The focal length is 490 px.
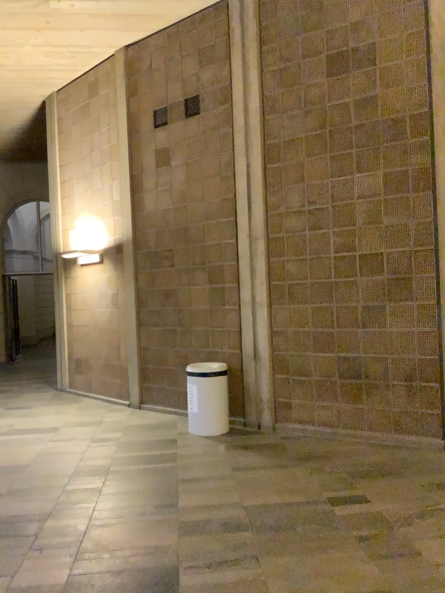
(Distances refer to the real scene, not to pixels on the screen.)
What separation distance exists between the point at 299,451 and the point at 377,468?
748mm

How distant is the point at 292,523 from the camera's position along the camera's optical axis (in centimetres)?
316

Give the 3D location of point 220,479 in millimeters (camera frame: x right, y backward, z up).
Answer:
(-11, -3928, -1505)

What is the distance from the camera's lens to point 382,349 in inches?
188

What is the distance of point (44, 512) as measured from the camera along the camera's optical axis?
11.3ft

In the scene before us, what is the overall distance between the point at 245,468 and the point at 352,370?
1.51m

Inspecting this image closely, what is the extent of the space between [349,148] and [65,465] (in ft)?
13.1

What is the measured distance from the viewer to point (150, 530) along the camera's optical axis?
10.3ft

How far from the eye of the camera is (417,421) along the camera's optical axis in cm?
463

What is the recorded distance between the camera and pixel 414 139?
180 inches

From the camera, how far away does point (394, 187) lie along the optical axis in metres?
4.68

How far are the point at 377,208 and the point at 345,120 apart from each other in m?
0.97

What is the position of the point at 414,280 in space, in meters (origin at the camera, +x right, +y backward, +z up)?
(1.80, -4.60, 0.09)

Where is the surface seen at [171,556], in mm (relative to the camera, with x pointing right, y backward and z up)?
(-287, -2840, -1527)

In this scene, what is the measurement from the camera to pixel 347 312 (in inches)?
195

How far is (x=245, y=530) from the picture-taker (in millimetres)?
3094

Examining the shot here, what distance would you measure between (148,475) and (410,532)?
2.06 metres
